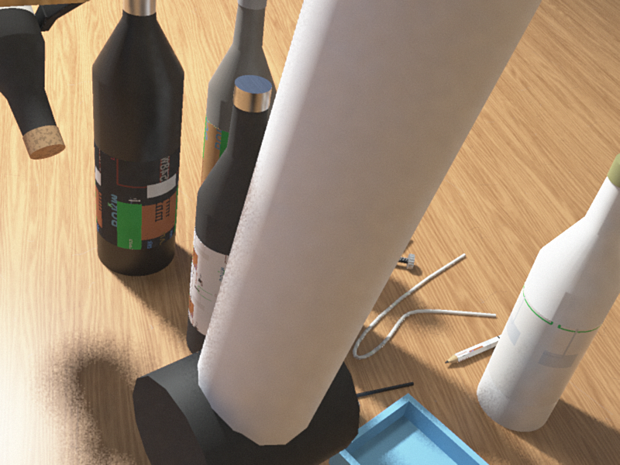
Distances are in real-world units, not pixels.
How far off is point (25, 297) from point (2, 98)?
16.29 inches

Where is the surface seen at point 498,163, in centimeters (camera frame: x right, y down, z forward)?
(29.0, -10.7, 115.2)

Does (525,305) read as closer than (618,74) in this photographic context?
Yes

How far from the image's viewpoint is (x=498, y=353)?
0.735 m

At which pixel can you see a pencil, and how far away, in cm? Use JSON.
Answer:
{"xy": [473, 350], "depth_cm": 81.7}

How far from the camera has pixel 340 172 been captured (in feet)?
0.895

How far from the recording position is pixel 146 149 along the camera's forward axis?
0.737m

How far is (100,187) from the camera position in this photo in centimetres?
78.1

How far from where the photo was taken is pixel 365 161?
268 mm

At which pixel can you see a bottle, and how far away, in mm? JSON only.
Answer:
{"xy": [137, 143], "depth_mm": 730}

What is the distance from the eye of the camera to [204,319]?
722 millimetres

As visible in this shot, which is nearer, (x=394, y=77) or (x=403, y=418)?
(x=394, y=77)

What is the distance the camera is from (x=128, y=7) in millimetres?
675

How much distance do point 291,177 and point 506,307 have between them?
26.13 inches

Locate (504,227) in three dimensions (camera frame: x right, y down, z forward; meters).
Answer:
(0.266, -0.007, 1.022)

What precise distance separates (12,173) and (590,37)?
123.8cm

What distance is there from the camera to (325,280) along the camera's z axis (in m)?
0.316

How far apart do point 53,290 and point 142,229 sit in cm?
11.7

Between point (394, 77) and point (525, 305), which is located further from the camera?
point (525, 305)
